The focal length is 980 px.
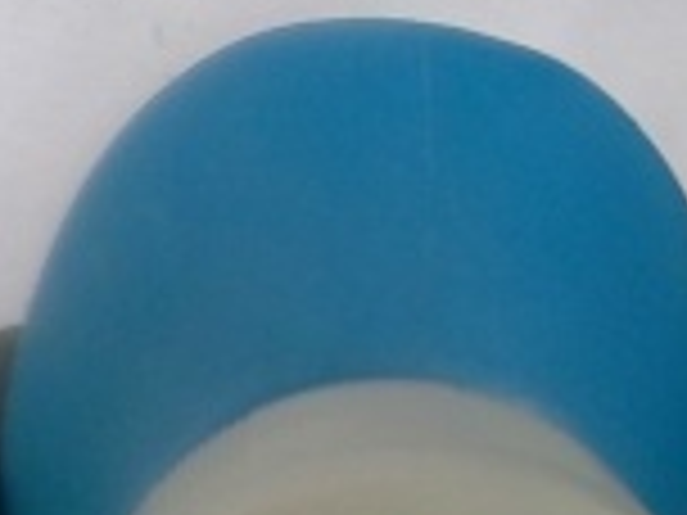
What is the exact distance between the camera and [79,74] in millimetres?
332

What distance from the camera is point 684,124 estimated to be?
1.161ft

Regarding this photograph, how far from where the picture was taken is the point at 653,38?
347mm

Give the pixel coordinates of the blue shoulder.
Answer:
[363, 309]

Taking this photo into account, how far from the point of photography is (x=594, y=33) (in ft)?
1.133
